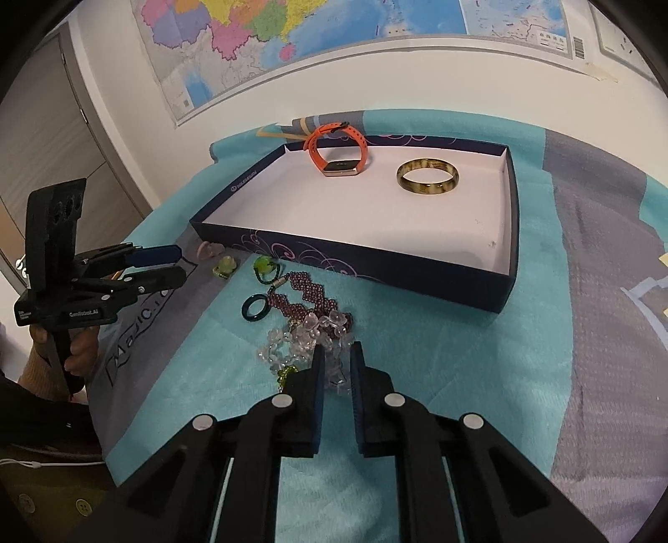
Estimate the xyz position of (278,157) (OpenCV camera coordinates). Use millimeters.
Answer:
(-82, -189, 327)

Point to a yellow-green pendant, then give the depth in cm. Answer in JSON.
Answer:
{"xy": [225, 265], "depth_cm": 21.0}

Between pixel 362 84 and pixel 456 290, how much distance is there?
1.105 ft

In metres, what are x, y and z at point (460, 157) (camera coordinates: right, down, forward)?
(0.133, -0.140, 0.223)

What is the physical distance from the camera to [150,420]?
137mm

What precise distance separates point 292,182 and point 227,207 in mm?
84

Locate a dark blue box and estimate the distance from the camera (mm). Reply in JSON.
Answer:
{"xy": [375, 267], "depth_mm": 150}

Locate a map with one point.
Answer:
(292, 37)

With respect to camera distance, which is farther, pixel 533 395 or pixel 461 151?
pixel 461 151

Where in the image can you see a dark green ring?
[256,309]

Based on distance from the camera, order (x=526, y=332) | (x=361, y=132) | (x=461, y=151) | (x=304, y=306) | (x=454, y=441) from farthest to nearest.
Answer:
(x=361, y=132) > (x=461, y=151) > (x=304, y=306) > (x=526, y=332) > (x=454, y=441)

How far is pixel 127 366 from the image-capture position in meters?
0.177

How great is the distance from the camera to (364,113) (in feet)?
1.015

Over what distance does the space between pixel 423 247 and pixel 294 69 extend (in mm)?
378

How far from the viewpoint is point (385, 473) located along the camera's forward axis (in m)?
0.093

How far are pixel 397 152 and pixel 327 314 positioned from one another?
0.212 metres

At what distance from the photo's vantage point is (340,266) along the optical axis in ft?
0.552

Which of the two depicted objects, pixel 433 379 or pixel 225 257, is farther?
pixel 225 257

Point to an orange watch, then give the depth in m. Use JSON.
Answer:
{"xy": [340, 152], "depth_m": 0.293}

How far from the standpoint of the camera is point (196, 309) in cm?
19.7

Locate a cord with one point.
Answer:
[262, 265]

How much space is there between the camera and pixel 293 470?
0.103m

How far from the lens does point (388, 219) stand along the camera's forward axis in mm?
200
